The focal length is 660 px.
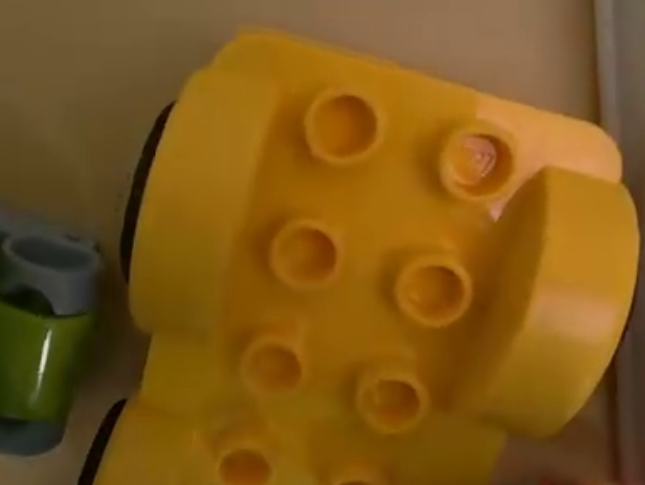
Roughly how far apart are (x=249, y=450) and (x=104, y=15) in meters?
0.068

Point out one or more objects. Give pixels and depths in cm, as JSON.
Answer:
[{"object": "white rack", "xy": [642, 184], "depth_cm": 9.6}]

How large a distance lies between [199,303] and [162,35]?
4.7 cm

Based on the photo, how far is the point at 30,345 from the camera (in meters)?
0.089

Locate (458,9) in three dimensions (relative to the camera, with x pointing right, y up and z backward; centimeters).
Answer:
(2.0, 3.4, -9.9)

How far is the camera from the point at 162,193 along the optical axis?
73 mm

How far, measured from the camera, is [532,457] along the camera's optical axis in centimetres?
11.6

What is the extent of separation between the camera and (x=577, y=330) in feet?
0.234

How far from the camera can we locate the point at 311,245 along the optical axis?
0.252 ft

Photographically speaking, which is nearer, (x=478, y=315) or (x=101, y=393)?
(x=478, y=315)

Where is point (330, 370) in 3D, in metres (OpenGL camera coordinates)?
(0.001, -0.016, -0.081)

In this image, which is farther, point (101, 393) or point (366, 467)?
point (101, 393)

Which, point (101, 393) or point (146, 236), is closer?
point (146, 236)

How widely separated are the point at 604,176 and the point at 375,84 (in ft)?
0.095

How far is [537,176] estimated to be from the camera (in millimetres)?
76

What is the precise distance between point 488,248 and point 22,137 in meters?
0.076

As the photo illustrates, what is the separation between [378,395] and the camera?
8.1cm

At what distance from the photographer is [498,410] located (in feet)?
0.252
